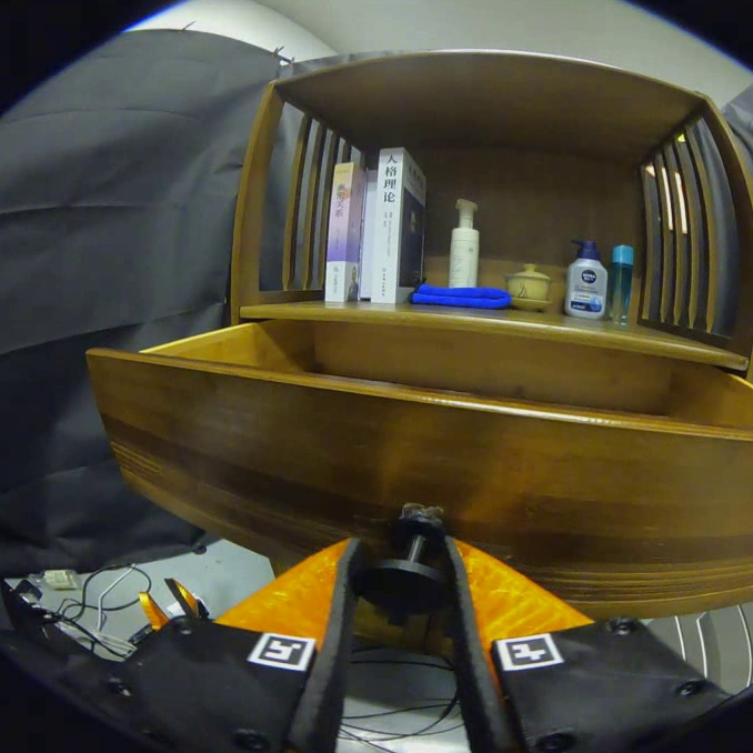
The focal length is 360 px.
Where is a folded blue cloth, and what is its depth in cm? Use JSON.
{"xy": [460, 297], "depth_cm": 46.6}
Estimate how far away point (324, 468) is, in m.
0.150
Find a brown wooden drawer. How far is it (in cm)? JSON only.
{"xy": [468, 475], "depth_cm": 13.1}
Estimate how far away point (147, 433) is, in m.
0.195
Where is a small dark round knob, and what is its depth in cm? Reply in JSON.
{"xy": [404, 573], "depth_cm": 11.3}
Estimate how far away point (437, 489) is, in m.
0.137
